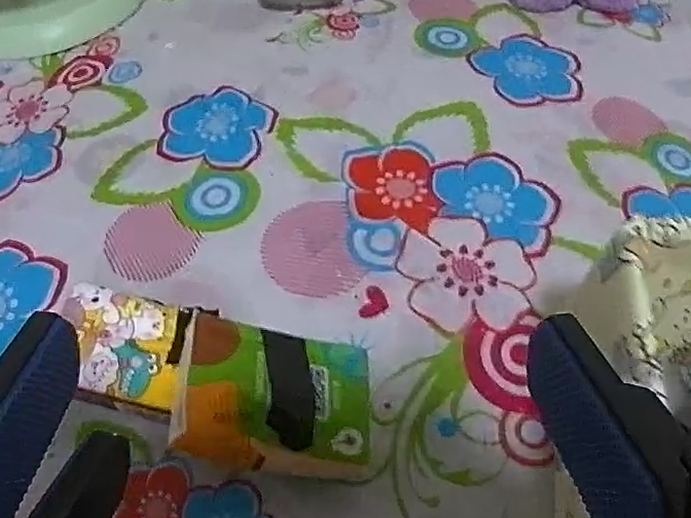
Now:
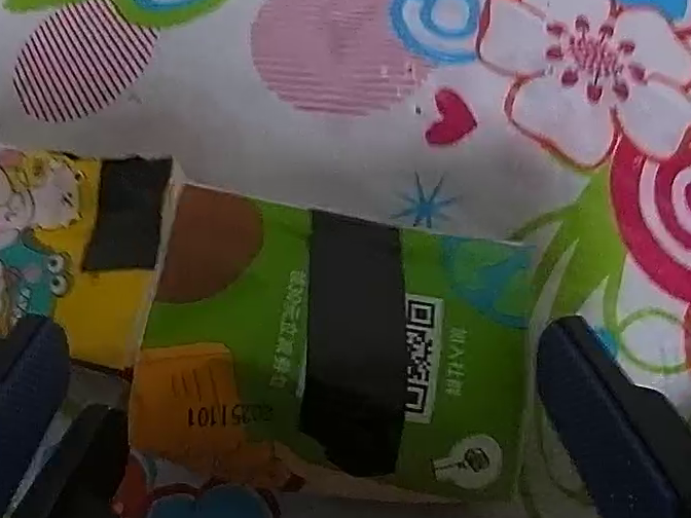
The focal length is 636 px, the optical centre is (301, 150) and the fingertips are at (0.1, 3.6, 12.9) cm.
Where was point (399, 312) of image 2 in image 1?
[308, 372]
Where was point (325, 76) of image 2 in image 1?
[303, 273]
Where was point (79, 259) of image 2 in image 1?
[165, 357]
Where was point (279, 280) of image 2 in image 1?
[252, 355]
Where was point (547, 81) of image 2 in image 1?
[435, 284]
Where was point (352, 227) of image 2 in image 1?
[281, 336]
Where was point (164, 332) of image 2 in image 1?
[199, 379]
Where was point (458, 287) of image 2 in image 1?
[332, 361]
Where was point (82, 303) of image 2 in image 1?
[166, 379]
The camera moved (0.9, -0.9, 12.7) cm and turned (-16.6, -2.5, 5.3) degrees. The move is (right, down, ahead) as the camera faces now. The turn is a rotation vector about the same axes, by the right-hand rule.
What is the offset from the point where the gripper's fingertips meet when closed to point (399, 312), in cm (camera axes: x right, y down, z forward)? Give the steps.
Match in image 1: (308, 372)
Lens distortion: too large to triangulate
Depth ≈ 11.2 cm
Right of the camera = (x − centre x) × depth ÷ focal length = (399 − 301) × 11.2 ÷ 636 = 1.7 cm
Down from the camera = (y − centre y) × depth ÷ focal length = (312 − 150) × 11.2 ÷ 636 = 2.9 cm
From the fingertips = (right, down, depth) − fingertips = (1.7, 2.9, 11.2) − (0.1, 3.6, 12.9) = (1.6, -0.7, -1.7) cm
Would closing now pinch that exact spot? maybe
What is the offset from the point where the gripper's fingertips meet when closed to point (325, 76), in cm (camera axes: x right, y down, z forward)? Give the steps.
Match in image 1: (303, 273)
Lens distortion: small
With the camera's turn undone = (303, 273) rotated by (16.6, 2.5, -5.3) degrees = (333, 85)
Shift in y = 85 − 76 = 9 px, too small to triangulate
Depth ≈ 17.9 cm
Right of the camera = (x − centre x) × depth ÷ focal length = (325 − 301) × 17.9 ÷ 636 = 0.7 cm
Down from the camera = (y − centre y) × depth ÷ focal length = (76 − 150) × 17.9 ÷ 636 = -2.1 cm
From the fingertips = (right, down, depth) − fingertips = (0.7, -2.1, 17.9) − (0.1, 3.6, 12.9) = (0.6, -5.7, 5.0) cm
Would closing now pinch that exact spot? no
